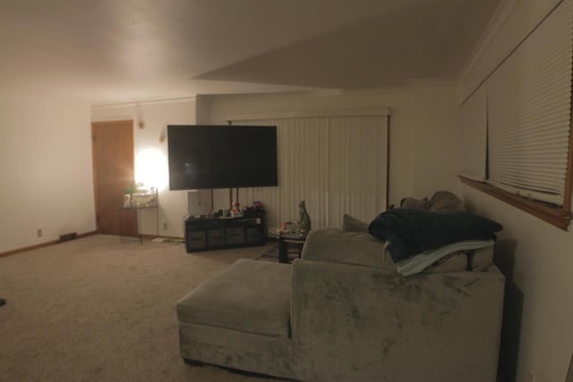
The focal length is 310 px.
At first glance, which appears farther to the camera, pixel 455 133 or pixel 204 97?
pixel 204 97

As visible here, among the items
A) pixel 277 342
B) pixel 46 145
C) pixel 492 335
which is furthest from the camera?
pixel 46 145

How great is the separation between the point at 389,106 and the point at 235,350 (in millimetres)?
3794

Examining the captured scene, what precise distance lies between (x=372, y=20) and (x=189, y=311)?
2282 millimetres

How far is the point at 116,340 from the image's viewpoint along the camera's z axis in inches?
91.7

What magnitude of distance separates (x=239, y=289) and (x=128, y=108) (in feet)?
14.5

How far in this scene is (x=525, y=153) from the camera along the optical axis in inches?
63.6

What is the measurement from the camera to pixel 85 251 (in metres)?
4.59

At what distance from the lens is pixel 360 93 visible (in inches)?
179

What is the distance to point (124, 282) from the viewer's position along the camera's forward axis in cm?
343

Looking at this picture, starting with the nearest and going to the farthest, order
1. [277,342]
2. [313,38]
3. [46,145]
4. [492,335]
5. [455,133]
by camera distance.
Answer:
[492,335]
[277,342]
[313,38]
[455,133]
[46,145]

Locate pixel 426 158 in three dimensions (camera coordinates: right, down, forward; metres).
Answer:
(1.82, -0.42, 4.06)

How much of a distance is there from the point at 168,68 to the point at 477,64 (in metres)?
3.02

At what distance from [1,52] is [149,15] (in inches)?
68.5

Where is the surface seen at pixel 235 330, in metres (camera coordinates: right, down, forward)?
(-0.30, 0.83, 1.87)

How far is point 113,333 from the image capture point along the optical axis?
2.43 m

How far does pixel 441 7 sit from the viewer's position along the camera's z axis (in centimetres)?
199

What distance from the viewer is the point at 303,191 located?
4.89 meters

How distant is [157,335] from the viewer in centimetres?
239

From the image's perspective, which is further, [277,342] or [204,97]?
[204,97]

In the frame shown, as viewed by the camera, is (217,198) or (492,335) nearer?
(492,335)

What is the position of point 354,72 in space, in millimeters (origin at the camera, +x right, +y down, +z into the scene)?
(760, -1338, 3518)

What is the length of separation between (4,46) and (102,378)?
2.73 meters
